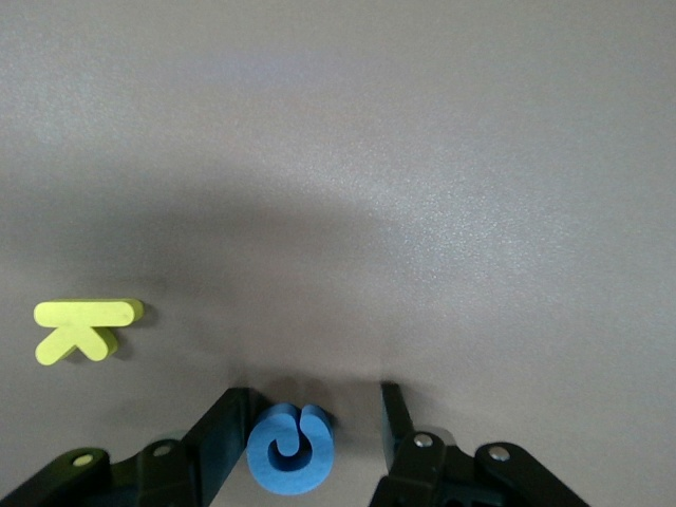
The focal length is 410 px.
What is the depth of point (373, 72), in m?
0.142
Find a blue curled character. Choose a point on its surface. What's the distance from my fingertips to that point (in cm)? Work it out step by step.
Where the fingertips would meet: pixel (313, 404), depth ≈ 16.4 cm
Blue curled character: pixel (290, 448), depth ≈ 14.2 cm
Ahead = object depth - fingertip depth = 14.2 - 16.4 = -2.2 cm
Right of the fingertips ≈ -0.6 cm
Down from the fingertips ≈ 0.8 cm
Distance = sqrt(ahead^2 + right^2 + down^2) = sqrt((-2.2)^2 + (-0.6)^2 + 0.8^2) = 2.4 cm
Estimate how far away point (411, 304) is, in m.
0.150
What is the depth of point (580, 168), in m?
0.148
